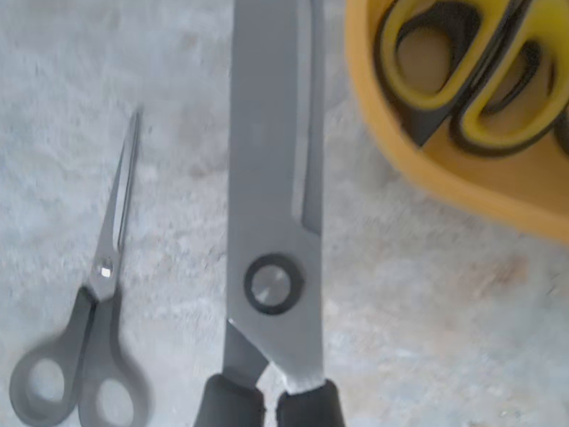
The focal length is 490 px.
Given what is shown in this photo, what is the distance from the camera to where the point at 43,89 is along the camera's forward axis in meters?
0.231

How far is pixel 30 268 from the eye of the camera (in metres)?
0.226

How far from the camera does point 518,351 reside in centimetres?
20.1

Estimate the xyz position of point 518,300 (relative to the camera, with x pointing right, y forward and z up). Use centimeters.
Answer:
(9.6, 20.2, -3.5)

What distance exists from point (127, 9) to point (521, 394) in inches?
9.07

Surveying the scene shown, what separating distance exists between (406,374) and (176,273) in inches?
4.36

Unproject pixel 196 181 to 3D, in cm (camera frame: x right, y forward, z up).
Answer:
(-4.0, 22.1, 1.2)

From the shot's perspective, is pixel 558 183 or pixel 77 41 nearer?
pixel 558 183

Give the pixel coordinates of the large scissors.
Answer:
[274,146]

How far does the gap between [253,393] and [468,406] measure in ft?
0.496

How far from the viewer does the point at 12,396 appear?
21.5 centimetres

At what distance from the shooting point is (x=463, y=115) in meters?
0.187

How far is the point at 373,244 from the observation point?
0.210 m

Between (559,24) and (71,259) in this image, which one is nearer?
(559,24)

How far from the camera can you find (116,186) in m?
0.224

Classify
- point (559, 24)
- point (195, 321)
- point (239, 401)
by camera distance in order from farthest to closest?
point (195, 321) > point (559, 24) > point (239, 401)

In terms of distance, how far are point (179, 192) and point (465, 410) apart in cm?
15.4

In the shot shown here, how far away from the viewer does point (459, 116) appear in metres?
0.188
